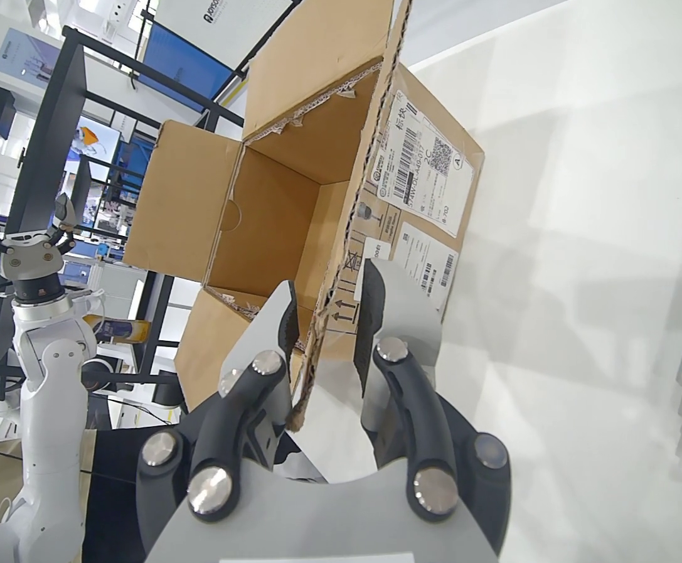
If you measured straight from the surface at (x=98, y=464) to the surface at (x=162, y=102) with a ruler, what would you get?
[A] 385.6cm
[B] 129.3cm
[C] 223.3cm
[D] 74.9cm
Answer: A
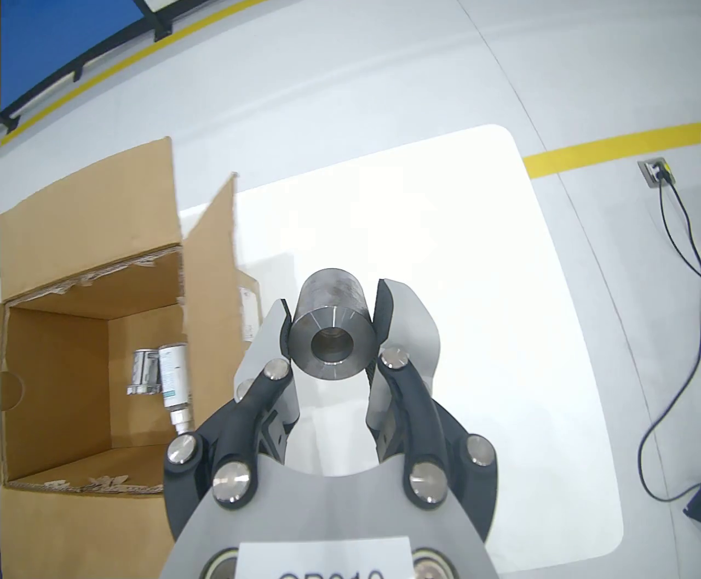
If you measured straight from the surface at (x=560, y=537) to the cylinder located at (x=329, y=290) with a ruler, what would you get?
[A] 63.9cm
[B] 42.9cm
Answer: B
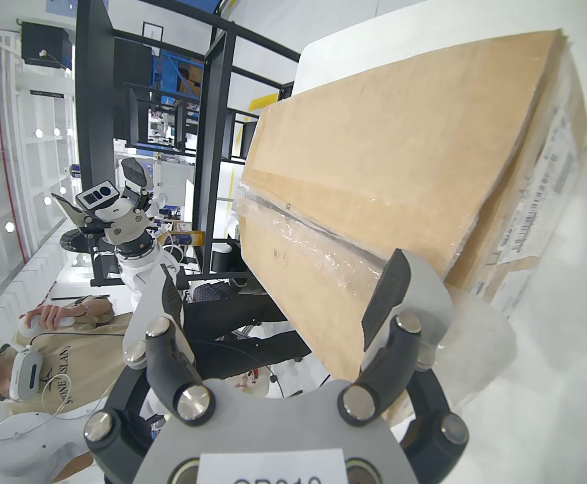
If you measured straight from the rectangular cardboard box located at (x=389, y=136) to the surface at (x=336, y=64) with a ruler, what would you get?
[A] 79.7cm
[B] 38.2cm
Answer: B
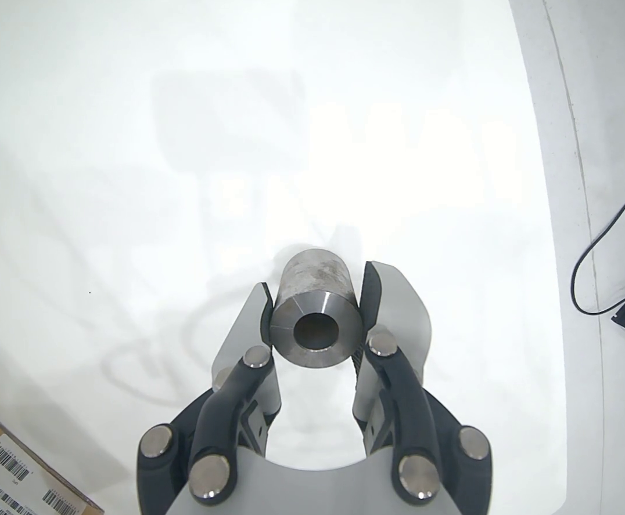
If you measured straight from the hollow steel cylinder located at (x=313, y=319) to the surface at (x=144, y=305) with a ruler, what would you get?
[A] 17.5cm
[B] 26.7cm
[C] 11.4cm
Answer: C
